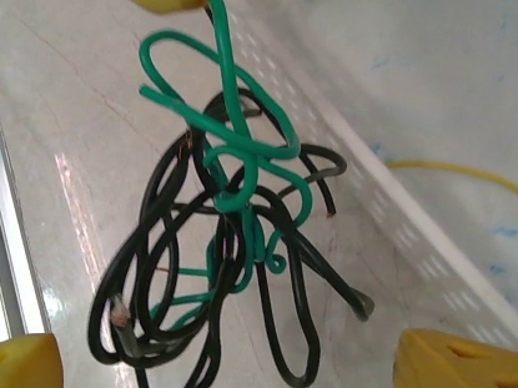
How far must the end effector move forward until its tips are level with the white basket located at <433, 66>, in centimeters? 18.0 cm
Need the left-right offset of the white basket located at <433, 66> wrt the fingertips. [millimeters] right: 107 mm
